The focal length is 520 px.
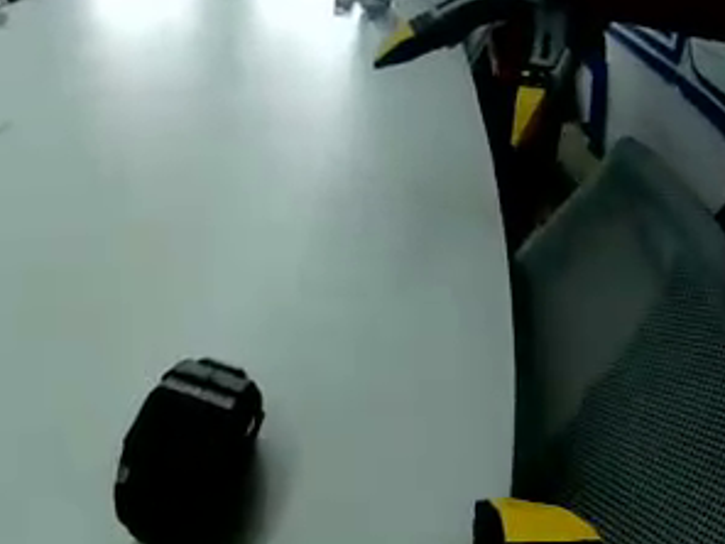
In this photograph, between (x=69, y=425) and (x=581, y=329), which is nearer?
(x=69, y=425)

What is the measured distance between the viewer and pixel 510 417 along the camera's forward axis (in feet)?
1.091

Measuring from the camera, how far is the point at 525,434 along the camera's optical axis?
356 millimetres

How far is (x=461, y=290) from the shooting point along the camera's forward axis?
0.421 meters

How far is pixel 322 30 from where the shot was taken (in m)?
0.994

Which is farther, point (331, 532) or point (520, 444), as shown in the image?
point (520, 444)

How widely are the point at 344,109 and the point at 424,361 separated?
1.372ft

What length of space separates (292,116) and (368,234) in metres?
0.250

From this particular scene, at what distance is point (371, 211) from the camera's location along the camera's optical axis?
1.584ft

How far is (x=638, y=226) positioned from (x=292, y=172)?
0.329 metres

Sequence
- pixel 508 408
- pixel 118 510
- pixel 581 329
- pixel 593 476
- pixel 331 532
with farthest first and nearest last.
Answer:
pixel 581 329, pixel 508 408, pixel 593 476, pixel 331 532, pixel 118 510

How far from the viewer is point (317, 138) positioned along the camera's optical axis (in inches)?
22.93

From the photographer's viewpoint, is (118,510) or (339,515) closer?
(118,510)

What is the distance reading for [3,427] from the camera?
0.771ft

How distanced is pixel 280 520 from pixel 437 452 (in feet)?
0.340

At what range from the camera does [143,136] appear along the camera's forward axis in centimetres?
52.1

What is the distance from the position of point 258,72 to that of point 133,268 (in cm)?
47.8

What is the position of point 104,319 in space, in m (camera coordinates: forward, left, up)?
(0.316, 0.171, -0.033)

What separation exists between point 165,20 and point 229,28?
0.148 metres

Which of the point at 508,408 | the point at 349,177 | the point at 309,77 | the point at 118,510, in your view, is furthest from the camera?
the point at 309,77

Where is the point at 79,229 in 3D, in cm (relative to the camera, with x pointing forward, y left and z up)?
(38.0, 23.0, 3.5)

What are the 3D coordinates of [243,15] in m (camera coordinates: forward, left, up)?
(1.034, 0.233, 0.568)

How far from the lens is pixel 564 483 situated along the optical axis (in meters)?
0.302
